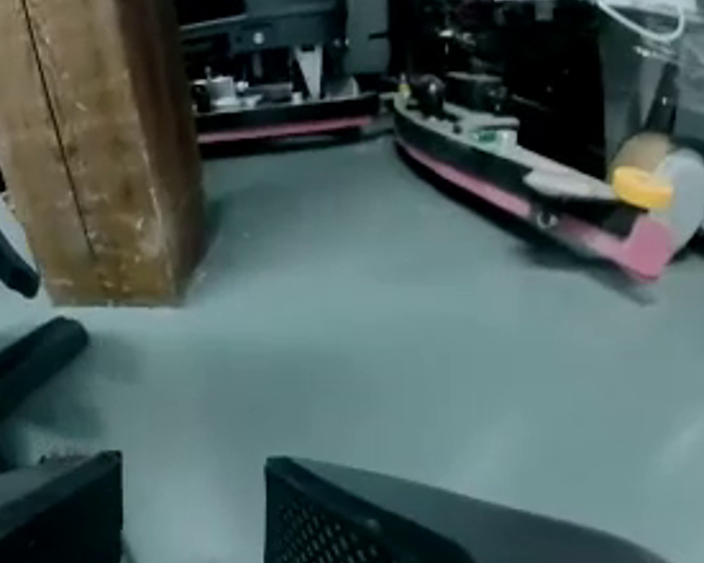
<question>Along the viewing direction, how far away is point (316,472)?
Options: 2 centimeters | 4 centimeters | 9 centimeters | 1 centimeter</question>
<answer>9 centimeters</answer>
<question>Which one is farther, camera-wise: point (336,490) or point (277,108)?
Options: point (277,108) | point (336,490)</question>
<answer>point (277,108)</answer>
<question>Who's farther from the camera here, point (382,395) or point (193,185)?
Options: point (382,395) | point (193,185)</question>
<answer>point (193,185)</answer>
